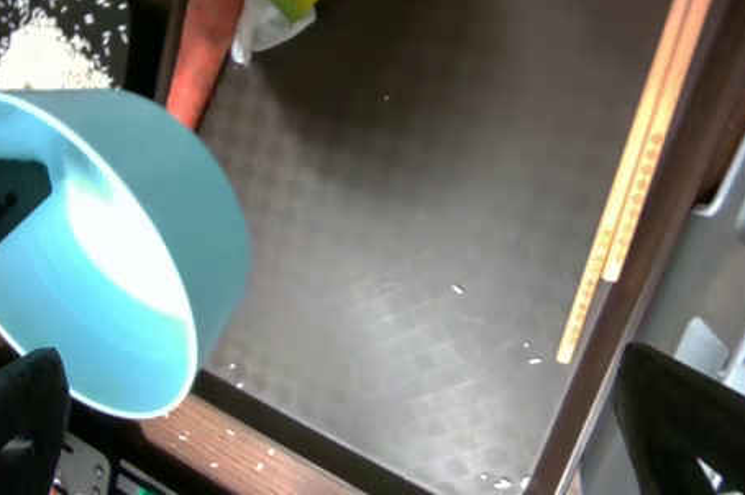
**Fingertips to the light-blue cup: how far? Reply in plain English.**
Measured from the fingertips, the light-blue cup is 17.8cm away.

